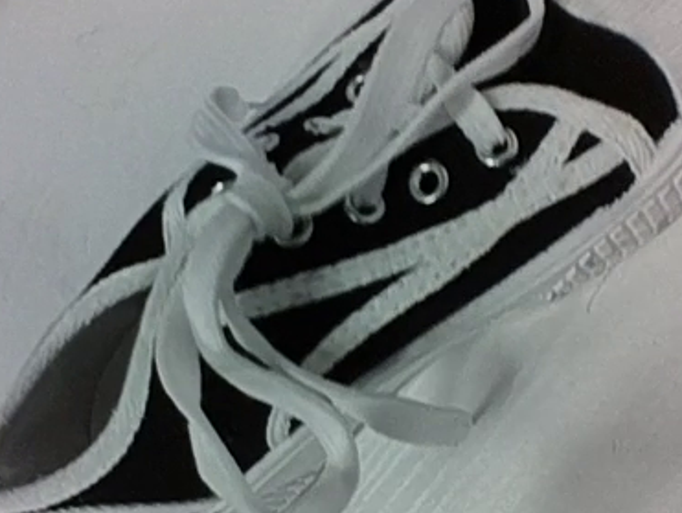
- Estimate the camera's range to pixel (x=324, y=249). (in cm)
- ~12.6 centimeters
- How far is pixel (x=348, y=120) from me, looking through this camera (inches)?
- ~5.2 inches
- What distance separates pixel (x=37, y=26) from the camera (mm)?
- ~350 millimeters
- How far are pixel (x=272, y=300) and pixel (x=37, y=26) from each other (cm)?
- ~32.5 centimeters
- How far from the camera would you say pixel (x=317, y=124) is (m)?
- ~0.140 meters
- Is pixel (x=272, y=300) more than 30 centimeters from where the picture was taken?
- no
